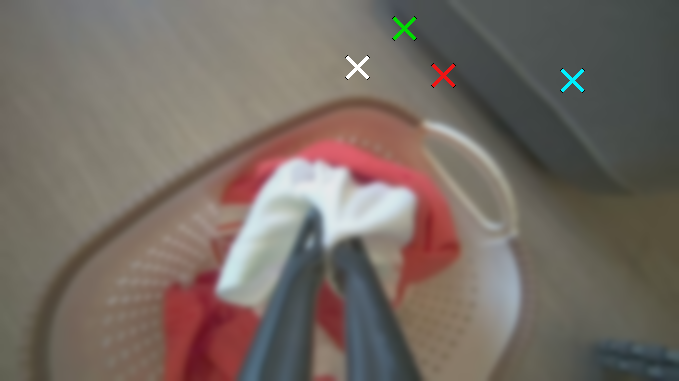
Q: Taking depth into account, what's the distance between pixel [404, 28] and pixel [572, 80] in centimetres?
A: ~32.3 centimetres
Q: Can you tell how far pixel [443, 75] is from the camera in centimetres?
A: ~49.5 centimetres
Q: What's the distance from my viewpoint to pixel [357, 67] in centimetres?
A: ~45.4 centimetres
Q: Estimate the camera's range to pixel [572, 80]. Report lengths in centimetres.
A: ~28.2 centimetres
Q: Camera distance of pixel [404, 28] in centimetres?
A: ~50.8 centimetres
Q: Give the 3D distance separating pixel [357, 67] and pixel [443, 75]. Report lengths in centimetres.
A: ~17.2 centimetres
